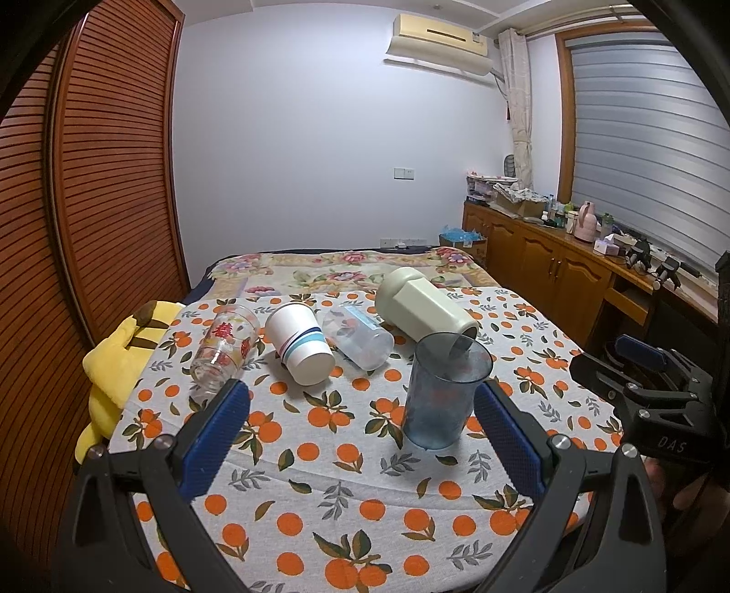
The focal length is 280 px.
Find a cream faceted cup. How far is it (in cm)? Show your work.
Position in the image: (424, 310)
Edge pixels: (406, 334), (442, 291)
Apparent size = √((442 − 406)² + (334 − 291)²) = 56 px
Physical size ≈ 7.5 cm
Depth = focal length × physical size / apparent size = 280 × 7.5 / 56 = 37.5 cm
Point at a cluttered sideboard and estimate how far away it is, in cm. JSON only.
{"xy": [570, 268], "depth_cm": 124.6}
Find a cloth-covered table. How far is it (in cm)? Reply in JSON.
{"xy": [320, 492], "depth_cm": 19.6}
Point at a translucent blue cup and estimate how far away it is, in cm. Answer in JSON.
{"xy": [445, 390], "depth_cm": 19.8}
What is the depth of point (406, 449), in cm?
24.1
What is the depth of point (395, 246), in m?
2.44
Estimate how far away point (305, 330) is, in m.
0.31
